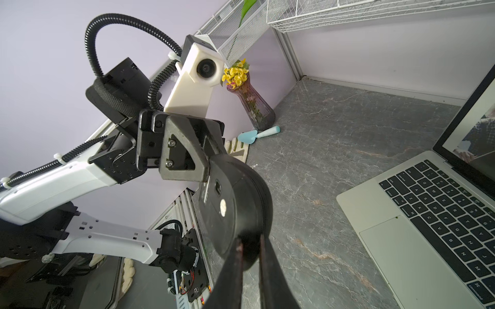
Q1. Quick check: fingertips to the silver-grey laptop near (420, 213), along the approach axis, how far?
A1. About 17.6 cm

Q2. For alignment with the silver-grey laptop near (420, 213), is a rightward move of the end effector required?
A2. Yes

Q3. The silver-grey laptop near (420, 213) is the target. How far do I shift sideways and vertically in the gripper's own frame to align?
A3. 31.3 cm right / 15.1 cm down

